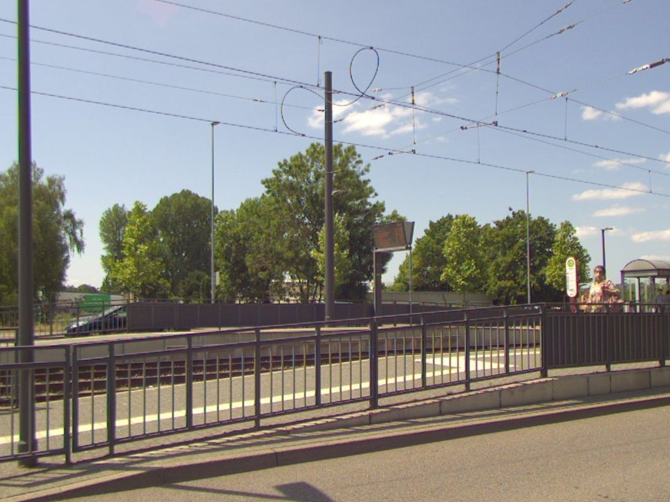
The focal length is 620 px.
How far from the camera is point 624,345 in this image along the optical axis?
9377mm

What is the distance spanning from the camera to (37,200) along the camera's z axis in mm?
55020

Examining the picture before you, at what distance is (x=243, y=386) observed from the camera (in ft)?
24.8

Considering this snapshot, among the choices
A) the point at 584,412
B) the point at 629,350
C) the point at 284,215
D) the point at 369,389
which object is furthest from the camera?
the point at 284,215

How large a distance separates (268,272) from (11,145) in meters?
54.7

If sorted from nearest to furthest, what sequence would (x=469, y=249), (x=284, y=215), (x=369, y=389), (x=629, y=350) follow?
(x=369, y=389), (x=629, y=350), (x=469, y=249), (x=284, y=215)

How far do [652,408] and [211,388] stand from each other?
18.4 ft

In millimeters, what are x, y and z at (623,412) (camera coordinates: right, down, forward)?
(3461, 1881, 7504)

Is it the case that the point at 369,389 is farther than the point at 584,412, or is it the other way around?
the point at 584,412

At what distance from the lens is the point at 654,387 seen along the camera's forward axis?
879 centimetres

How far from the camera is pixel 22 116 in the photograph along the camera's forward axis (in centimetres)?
506

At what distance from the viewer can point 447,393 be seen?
7093mm

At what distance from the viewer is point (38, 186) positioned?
186ft

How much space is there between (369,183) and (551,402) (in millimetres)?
54388

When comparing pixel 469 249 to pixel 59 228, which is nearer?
pixel 469 249

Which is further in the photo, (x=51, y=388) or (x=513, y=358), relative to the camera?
(x=513, y=358)

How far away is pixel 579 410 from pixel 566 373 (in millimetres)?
767

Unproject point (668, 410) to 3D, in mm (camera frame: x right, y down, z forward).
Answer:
(4136, 1910, 7770)

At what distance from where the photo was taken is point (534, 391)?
26.1ft

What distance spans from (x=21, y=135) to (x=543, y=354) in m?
6.75

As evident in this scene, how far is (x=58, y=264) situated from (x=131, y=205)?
26101 mm

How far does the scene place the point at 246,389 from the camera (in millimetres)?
7532

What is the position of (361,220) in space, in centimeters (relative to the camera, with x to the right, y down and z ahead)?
(253, -280, 6099)
